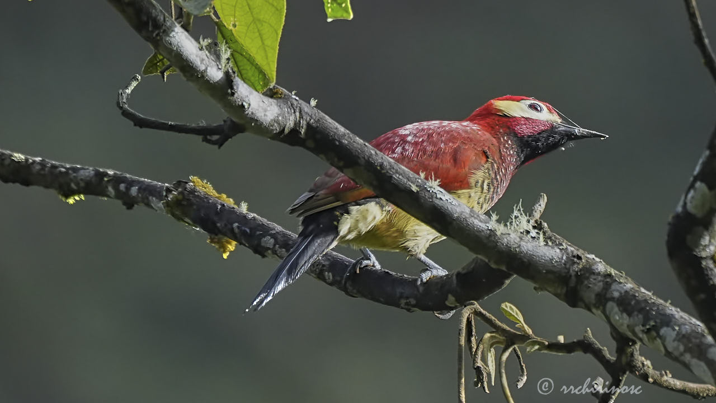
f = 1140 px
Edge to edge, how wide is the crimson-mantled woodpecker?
~0.086 m
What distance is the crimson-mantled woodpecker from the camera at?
~0.638 m
